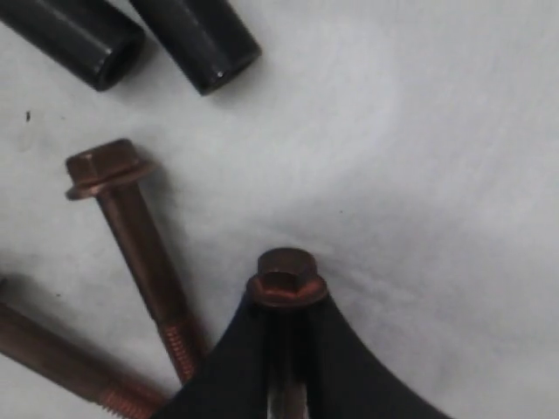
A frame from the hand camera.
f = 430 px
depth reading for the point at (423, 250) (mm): 114
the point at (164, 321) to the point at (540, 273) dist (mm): 101
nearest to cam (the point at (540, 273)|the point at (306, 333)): point at (306, 333)
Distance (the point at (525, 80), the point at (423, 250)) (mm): 49
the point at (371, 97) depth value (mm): 104
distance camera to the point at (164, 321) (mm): 105
